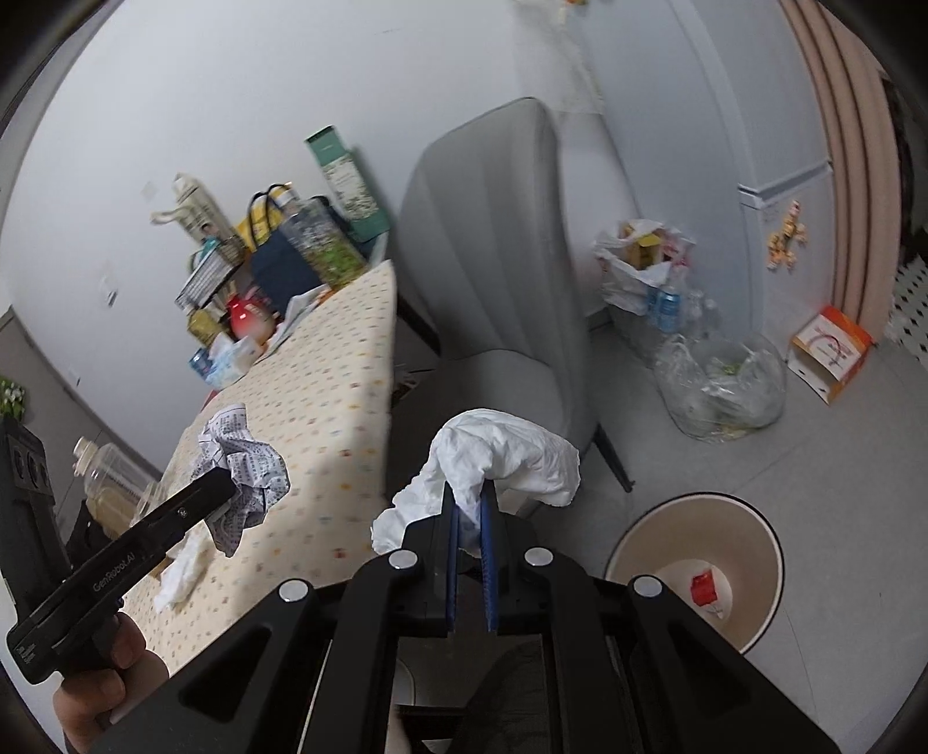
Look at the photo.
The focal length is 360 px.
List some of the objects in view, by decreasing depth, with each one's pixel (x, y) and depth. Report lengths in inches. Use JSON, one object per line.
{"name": "green box", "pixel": [367, 221], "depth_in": 34.4}
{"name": "clear plastic bottle", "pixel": [711, 315], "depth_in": 32.3}
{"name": "clear plastic bottle", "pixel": [694, 327], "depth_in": 32.0}
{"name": "clear plastic bottle", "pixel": [671, 311], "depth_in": 30.8}
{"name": "red bottle", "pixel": [247, 318], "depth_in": 28.1}
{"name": "clear plastic bag", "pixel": [716, 390], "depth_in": 27.2}
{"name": "dark blue bag", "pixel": [277, 267], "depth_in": 25.9}
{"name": "gray chair", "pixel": [478, 238], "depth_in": 24.0}
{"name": "red wrapper", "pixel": [703, 593], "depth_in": 17.9}

